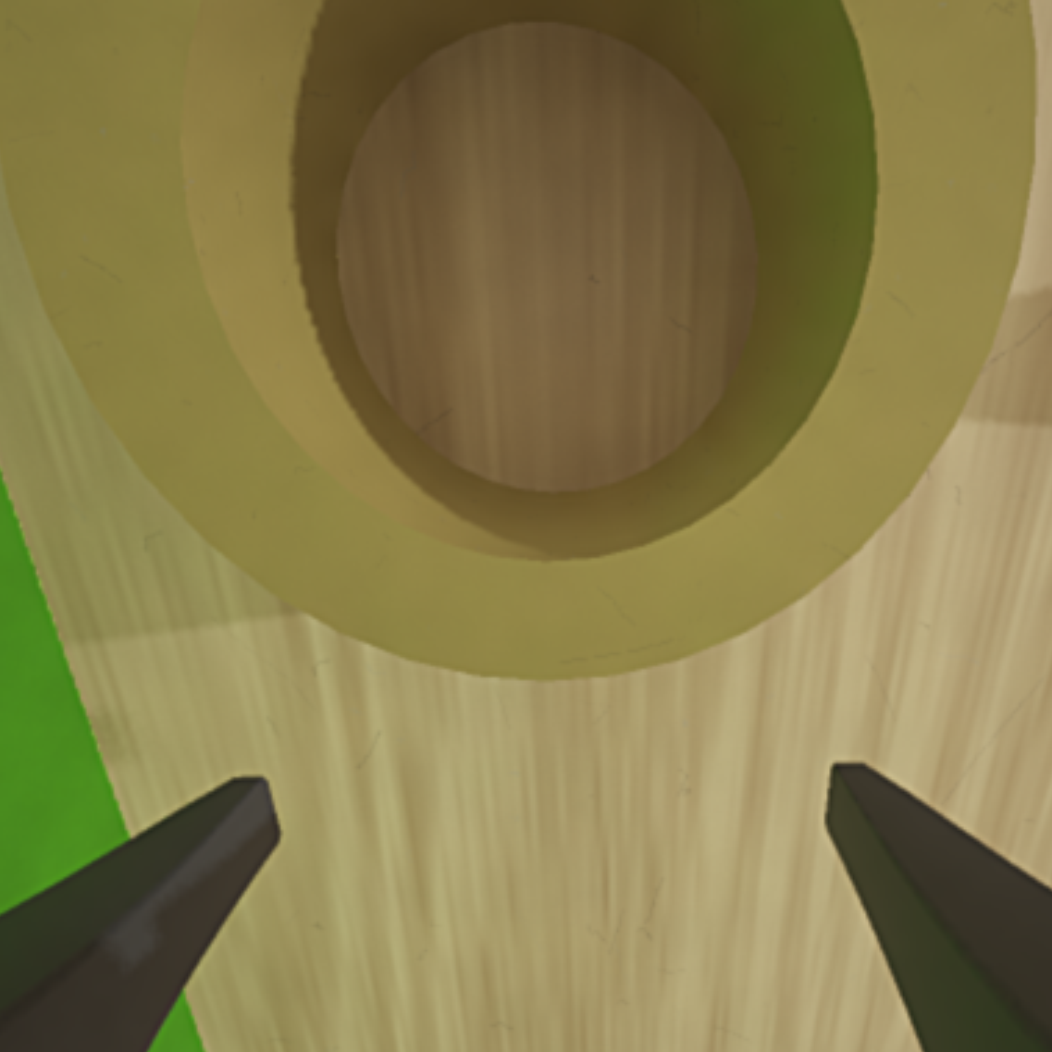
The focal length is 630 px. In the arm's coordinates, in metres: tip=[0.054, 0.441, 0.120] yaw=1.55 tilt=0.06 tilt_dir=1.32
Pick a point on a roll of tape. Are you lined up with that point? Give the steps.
Roll of tape: at (267, 68)
Going straight down, the gripper lands at: (555, 650)
Error right in the picture ≈ -0.028 m
Error up in the picture ≈ 0.093 m
Picture right, in the arm's axes = (cos(yaw), sin(yaw)) = (cos(1.55), sin(1.55)) = (0.021, 1.000)
Picture up, in the arm's axes = (-sin(yaw), cos(yaw)) = (-1.000, 0.021)
Move = error right × picture right + error up × picture up = -0.028 × (0.021, 1.000) + 0.093 × (-1.000, 0.021) = (-0.094, -0.026) m
Goal = tip + move = (0.054, 0.441) + (-0.094, -0.026) = (-0.040, 0.415) m
Distance to move = √((-0.094)² + (-0.026)²) = 0.098 m
Lined up (within 0.02 m)? 0.098 ≥ 0.02, so no
